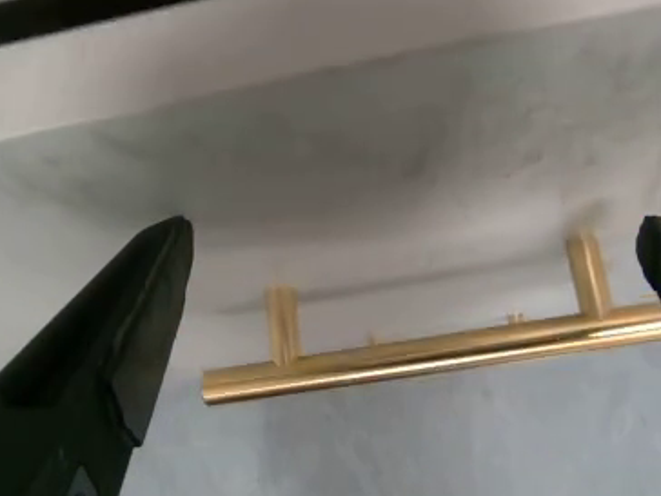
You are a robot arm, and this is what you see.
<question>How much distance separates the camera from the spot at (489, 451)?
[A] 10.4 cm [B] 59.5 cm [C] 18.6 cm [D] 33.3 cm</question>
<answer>[B] 59.5 cm</answer>
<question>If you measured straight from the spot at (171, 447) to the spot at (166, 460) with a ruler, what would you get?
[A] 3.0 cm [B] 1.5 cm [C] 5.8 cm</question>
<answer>[B] 1.5 cm</answer>
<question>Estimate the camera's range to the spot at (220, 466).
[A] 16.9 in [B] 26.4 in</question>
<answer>[B] 26.4 in</answer>
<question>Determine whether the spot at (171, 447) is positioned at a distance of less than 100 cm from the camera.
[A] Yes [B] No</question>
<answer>[A] Yes</answer>
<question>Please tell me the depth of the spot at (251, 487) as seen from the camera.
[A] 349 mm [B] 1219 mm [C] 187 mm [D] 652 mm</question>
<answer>[D] 652 mm</answer>
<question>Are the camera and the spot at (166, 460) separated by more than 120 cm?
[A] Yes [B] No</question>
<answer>[B] No</answer>
